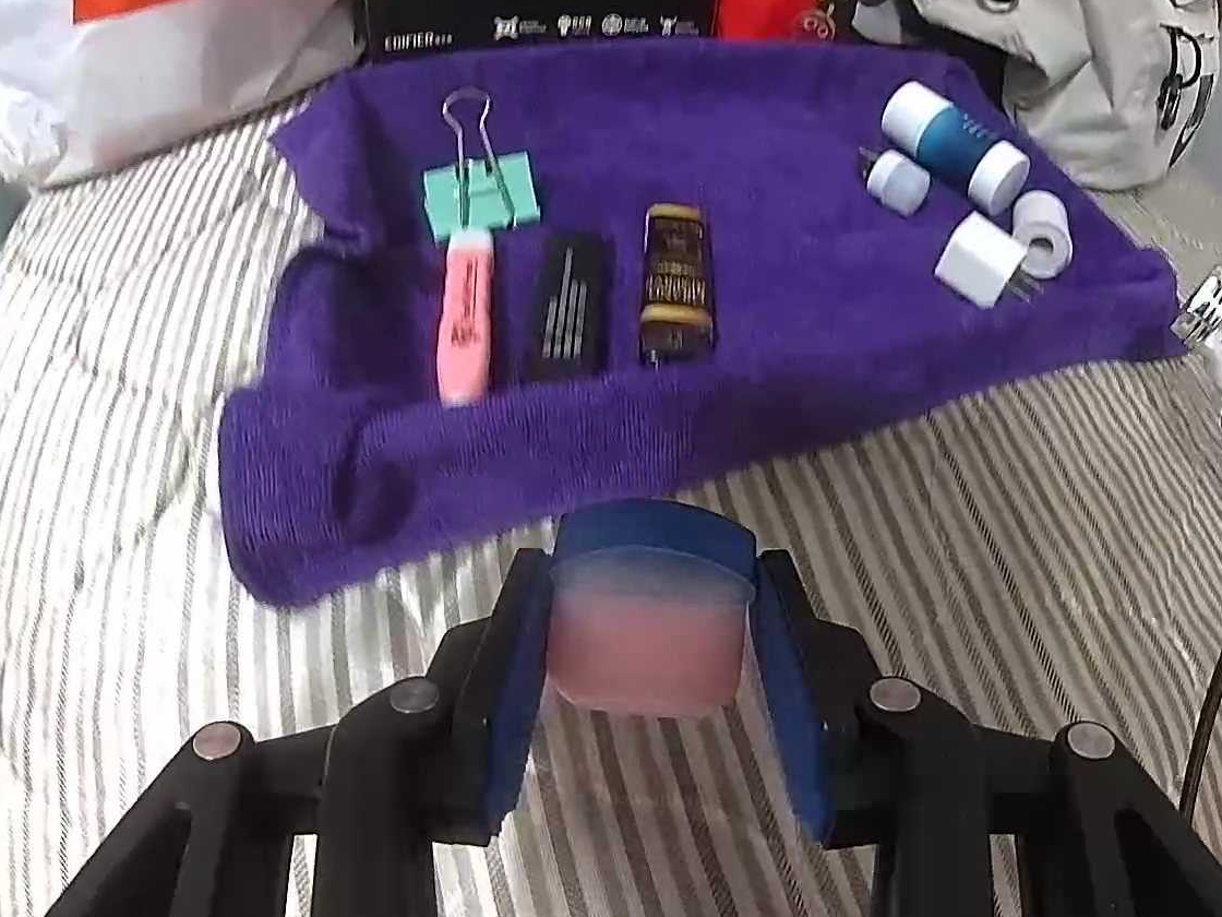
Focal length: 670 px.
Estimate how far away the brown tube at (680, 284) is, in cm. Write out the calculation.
Actual size: about 2.4 cm
Edges: (643, 284), (713, 284)
Apparent size = 713 - 643 = 70 px
Distance from the camera = focal length * actual size / apparent size = 670 * 2.4 / 70 = 23.0 cm
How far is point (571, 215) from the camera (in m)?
0.25
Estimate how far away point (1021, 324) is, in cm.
20.3
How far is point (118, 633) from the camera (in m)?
0.14
